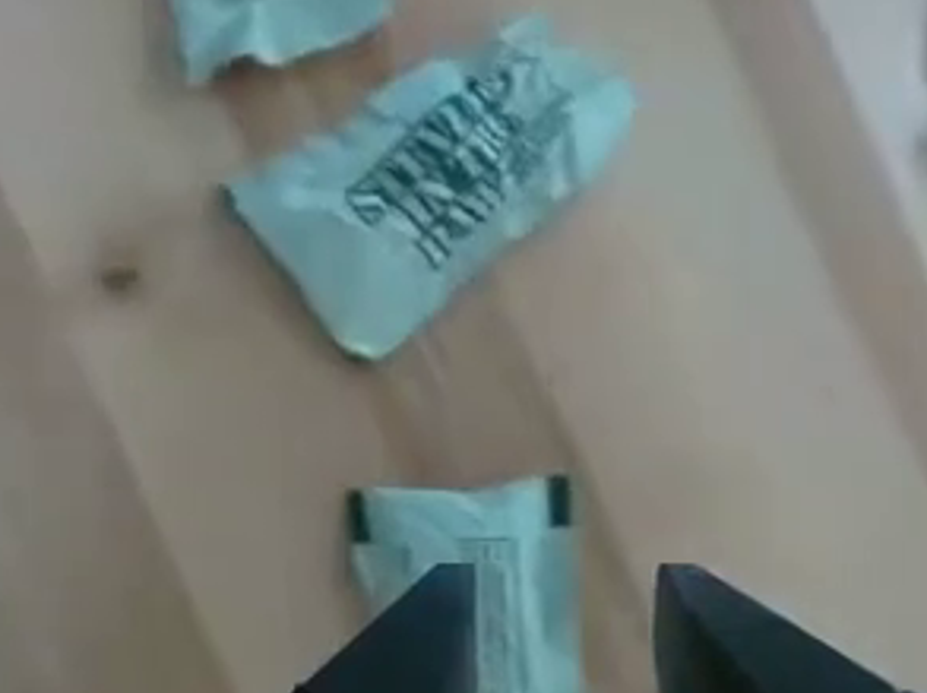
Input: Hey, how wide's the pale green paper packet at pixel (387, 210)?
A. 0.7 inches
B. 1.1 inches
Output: B.
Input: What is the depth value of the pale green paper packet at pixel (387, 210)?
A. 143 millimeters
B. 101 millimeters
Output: A.
